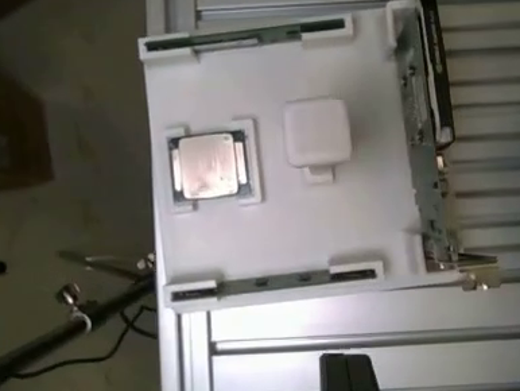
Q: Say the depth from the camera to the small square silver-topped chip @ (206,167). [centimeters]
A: Approximately 35.8 centimeters.
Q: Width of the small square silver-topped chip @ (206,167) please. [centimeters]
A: I'd say 4.4 centimeters.
